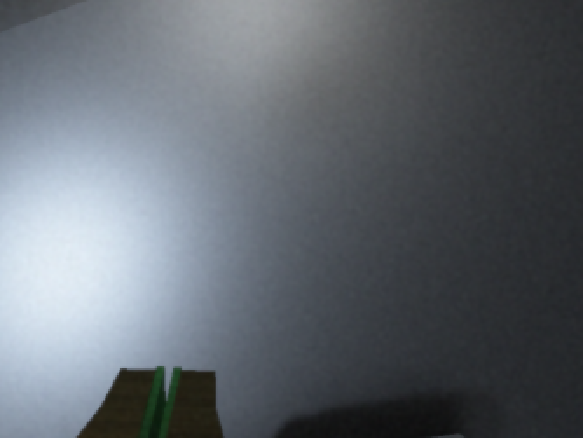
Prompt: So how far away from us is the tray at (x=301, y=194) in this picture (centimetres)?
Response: 13.6 cm.

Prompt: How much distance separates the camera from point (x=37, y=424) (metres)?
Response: 0.154 m.

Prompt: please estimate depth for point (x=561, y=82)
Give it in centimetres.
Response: 13.0 cm.

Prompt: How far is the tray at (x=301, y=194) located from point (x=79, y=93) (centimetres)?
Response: 4.3 cm.

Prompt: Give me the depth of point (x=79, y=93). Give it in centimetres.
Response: 12.7 cm.

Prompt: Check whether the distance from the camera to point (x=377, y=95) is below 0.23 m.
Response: Yes.

